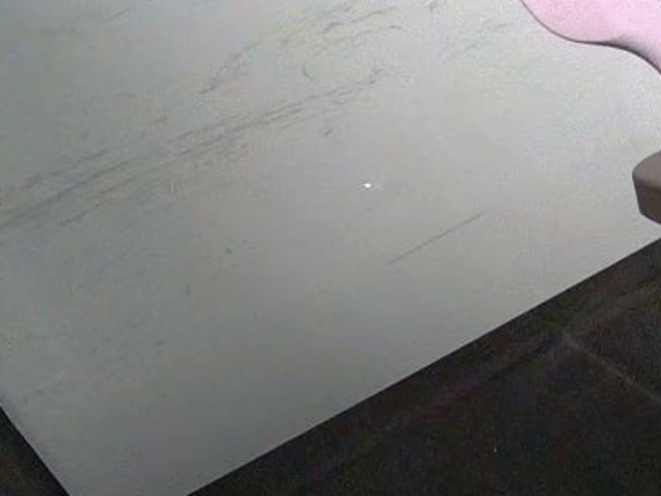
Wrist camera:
| pixel (409, 256) camera distance | 29.1 in. |
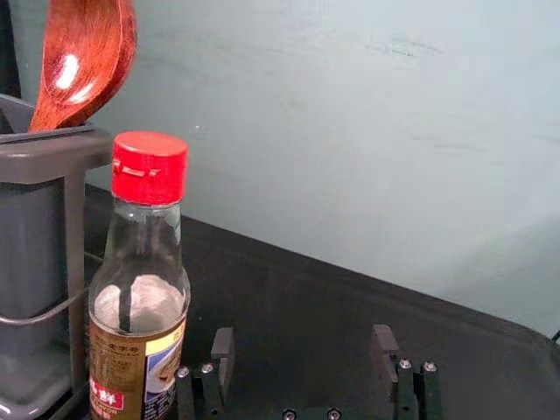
| pixel (257, 34) camera distance | 24.6 in. |
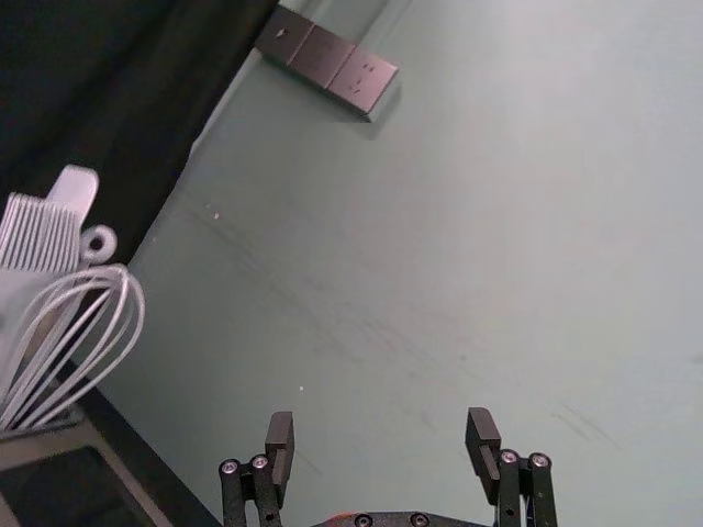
| pixel (571, 325) camera distance | 24.4 in. |
